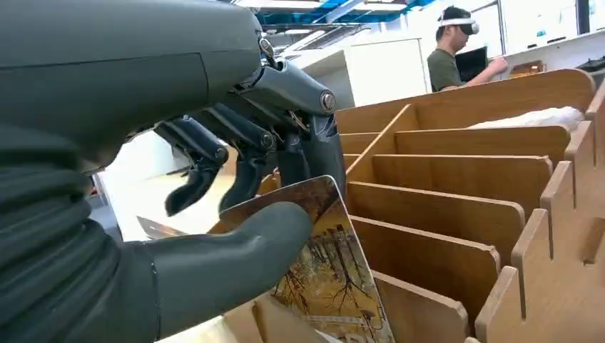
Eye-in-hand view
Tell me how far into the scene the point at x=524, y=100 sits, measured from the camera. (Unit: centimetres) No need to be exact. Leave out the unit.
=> 17
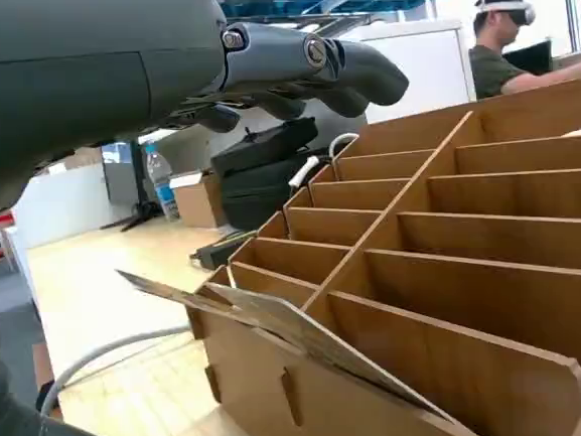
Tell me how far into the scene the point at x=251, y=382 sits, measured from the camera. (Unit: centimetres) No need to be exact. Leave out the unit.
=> 20
